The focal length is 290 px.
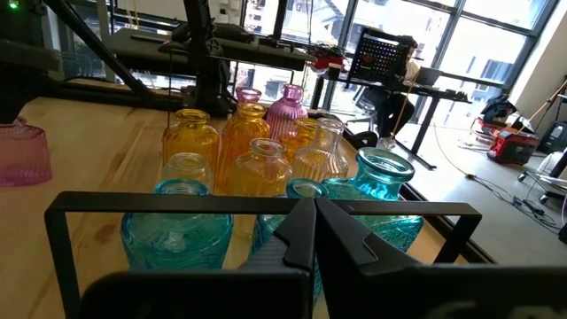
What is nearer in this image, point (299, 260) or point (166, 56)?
point (299, 260)

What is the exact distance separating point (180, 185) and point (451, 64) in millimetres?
4985

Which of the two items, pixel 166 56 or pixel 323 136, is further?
pixel 166 56

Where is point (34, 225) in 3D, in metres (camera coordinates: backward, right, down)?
(-0.312, -0.278, 0.071)

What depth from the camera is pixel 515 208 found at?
104.00 inches

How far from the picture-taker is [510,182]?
10.600 ft

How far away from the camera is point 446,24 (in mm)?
3913

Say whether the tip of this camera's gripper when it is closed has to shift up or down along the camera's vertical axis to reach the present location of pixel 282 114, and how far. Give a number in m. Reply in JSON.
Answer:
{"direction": "up", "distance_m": 0.084}

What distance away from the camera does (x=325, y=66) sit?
2637 mm

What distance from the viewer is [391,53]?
244.5cm

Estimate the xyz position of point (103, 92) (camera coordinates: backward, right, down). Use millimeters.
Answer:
(-692, -449, -164)

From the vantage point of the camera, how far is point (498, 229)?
7.352ft

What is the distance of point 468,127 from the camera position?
4591 millimetres

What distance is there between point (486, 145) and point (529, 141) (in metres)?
0.51

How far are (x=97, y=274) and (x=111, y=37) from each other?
1090 mm

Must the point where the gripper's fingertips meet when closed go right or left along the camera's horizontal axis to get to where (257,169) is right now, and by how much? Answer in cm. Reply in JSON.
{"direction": "left", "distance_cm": 4.2}

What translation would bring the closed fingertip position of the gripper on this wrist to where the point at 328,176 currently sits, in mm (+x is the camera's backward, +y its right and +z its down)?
(-184, 29, -2)

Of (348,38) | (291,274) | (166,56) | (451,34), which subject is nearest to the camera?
(291,274)

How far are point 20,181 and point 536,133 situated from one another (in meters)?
5.84

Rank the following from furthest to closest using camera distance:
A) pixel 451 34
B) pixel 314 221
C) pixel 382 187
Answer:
pixel 451 34
pixel 382 187
pixel 314 221

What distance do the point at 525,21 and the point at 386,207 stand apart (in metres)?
5.62

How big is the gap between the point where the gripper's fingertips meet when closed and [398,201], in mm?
71

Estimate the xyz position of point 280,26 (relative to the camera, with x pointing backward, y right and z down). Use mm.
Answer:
(-1541, -45, -720)

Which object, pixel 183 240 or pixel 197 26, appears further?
pixel 197 26

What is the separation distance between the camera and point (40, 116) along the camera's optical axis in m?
0.55

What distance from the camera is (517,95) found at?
442.5cm

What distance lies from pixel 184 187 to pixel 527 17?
567.3 centimetres
